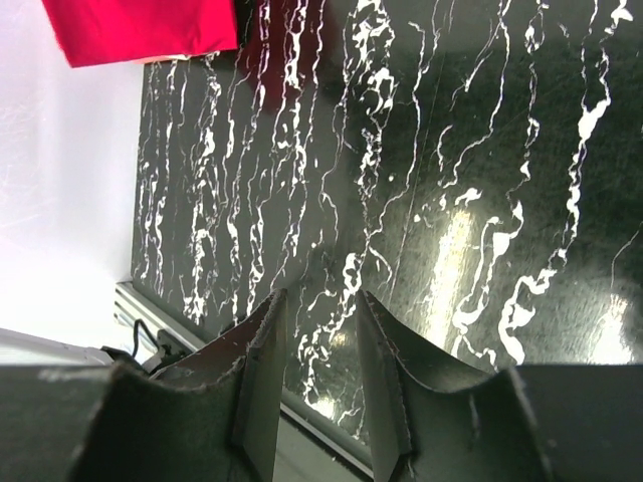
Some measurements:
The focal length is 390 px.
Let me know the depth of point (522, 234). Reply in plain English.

0.315m.

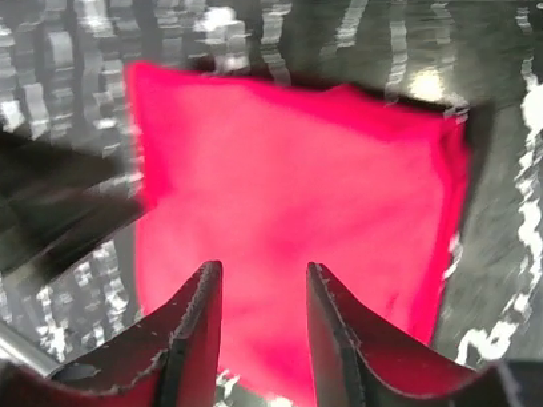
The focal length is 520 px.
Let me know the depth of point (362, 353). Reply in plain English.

0.082m.

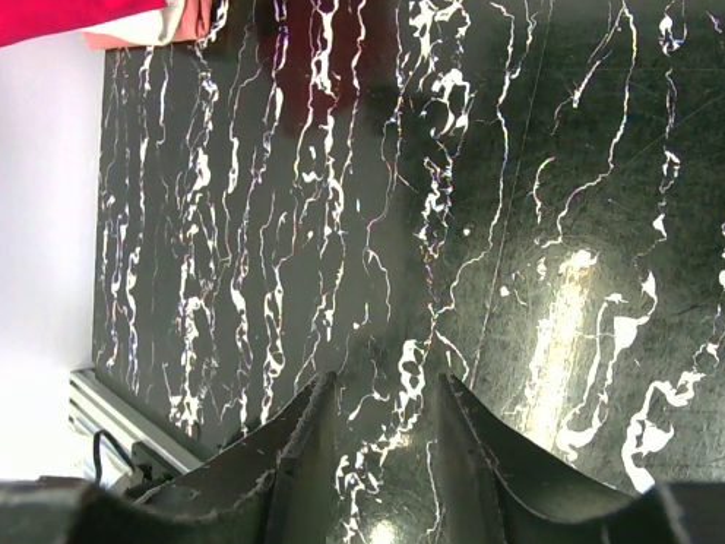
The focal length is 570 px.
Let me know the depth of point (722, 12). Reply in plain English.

0.283m.

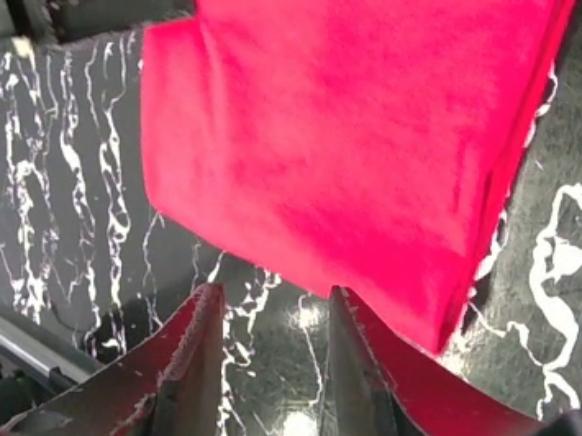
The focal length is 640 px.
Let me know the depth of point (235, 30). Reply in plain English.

0.341m.

